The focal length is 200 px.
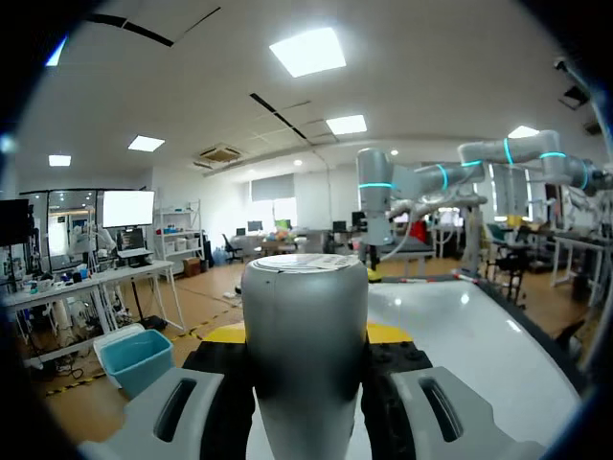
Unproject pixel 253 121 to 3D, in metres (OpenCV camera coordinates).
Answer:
(-0.899, -1.796, 2.688)

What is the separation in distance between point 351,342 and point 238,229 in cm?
592.5

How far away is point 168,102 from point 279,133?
2.08 m

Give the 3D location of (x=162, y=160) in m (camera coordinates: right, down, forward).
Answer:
(-3.220, -1.656, 3.285)

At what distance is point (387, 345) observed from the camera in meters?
0.07

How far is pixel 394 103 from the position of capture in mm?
2245

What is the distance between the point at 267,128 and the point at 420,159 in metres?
3.69

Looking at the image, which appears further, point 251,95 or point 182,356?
point 251,95

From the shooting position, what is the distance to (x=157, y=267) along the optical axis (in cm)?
137.4

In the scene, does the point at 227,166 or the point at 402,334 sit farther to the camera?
the point at 227,166

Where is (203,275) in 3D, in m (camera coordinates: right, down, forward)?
(-2.291, 0.818, 3.835)

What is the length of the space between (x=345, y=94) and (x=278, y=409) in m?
2.88

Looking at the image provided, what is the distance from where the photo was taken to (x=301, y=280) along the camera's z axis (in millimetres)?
67

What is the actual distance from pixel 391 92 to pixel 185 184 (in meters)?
4.79

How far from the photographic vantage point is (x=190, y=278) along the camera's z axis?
3.62 meters

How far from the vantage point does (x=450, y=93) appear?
66.32 inches

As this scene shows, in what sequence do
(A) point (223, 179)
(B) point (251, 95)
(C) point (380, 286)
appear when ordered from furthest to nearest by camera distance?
1. (A) point (223, 179)
2. (B) point (251, 95)
3. (C) point (380, 286)

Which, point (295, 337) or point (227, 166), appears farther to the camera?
point (227, 166)

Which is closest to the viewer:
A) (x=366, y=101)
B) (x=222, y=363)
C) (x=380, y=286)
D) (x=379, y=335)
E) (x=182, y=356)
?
(x=222, y=363)

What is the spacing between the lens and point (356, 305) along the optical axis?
0.07 m

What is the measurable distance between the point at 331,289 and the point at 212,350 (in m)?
0.06

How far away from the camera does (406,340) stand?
0.08m

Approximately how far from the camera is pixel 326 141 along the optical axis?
149.53 inches
